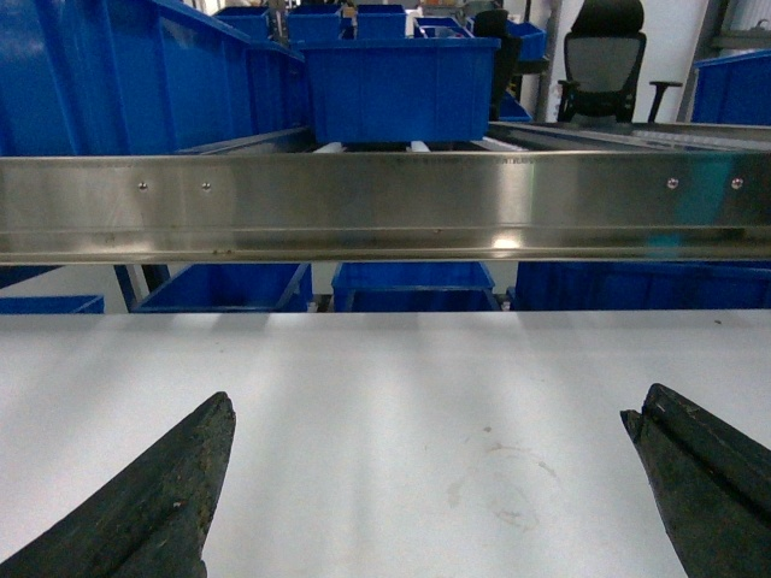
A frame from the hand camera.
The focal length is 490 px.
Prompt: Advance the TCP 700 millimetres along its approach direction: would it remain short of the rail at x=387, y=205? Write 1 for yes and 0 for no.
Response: 0

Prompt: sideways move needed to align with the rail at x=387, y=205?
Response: Left: 18 millimetres

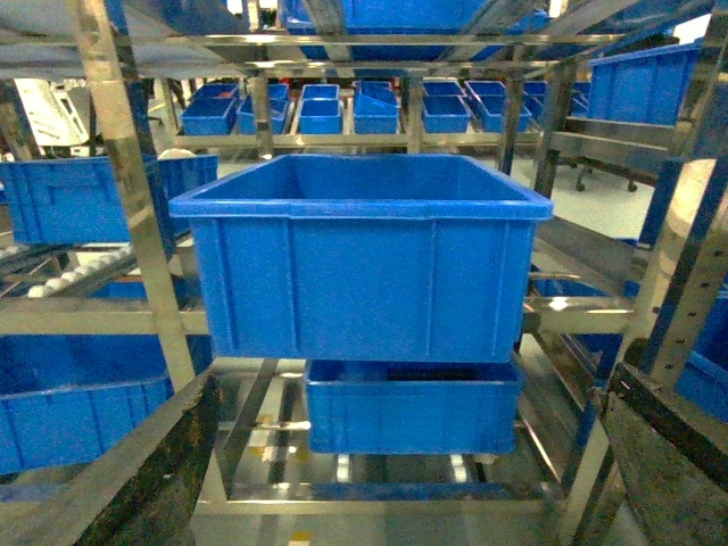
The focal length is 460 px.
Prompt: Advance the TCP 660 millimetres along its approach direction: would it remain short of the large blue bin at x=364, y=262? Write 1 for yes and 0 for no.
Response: 0

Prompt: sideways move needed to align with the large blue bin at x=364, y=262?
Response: Left: 19 millimetres

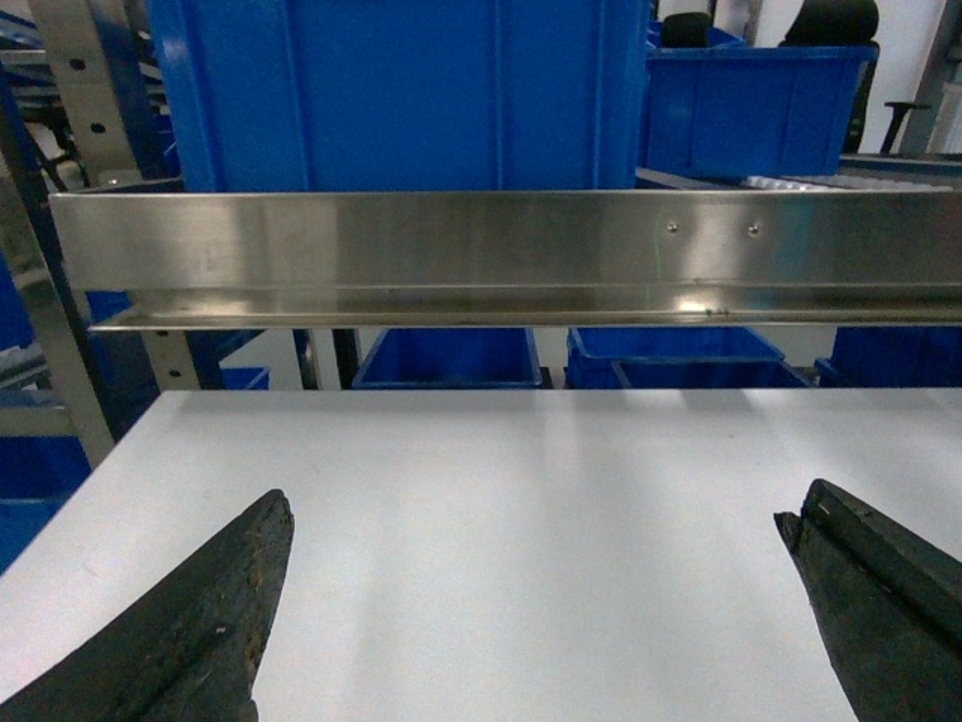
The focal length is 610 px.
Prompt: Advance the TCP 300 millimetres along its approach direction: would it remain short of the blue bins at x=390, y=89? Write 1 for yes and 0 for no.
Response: 1

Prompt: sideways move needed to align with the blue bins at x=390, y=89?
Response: Left: 79 millimetres

